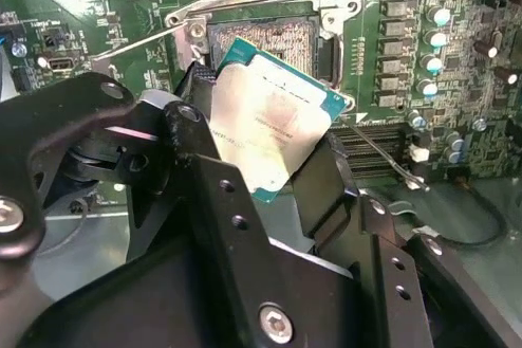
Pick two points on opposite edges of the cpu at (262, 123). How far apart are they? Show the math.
Actual size ≈ 4.2 cm
Edges: (212, 95), (311, 151)
Size in the image = √((311 - 212)² + (151 - 95)²) = 114 px
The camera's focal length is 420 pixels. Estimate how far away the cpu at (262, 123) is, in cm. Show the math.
Distance from the camera = focal length · actual size / size in the image = 420 · 4.2 / 114 = 15.5 cm
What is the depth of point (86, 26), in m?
0.225
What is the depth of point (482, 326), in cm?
9.4
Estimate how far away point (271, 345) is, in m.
0.060
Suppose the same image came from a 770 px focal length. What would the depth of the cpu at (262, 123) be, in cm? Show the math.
Distance from the camera = focal length · actual size / size in the image = 770 · 4.2 / 114 = 28.4 cm
